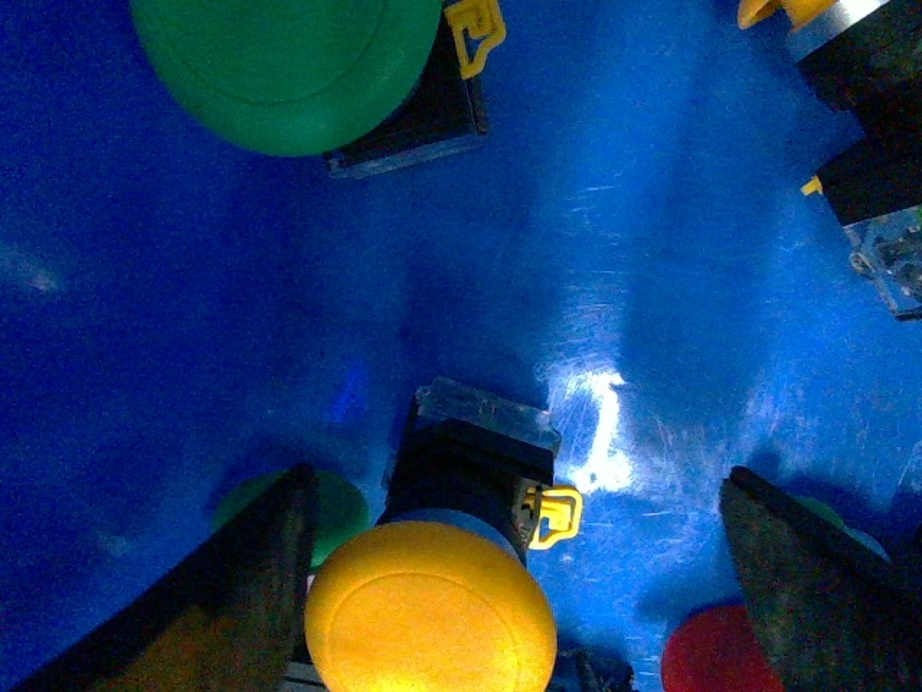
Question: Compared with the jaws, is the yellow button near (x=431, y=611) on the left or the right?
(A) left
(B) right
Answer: (A) left

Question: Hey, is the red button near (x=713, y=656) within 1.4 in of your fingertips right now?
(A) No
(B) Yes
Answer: (A) No

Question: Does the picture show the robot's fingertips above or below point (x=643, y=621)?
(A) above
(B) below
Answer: (A) above

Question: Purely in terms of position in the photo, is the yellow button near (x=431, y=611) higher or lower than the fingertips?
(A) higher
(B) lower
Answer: (B) lower

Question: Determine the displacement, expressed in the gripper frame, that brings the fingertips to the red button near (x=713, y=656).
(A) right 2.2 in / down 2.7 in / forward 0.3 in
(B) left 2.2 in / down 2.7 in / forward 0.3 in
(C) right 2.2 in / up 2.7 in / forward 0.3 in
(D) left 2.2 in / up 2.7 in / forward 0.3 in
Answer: (A) right 2.2 in / down 2.7 in / forward 0.3 in

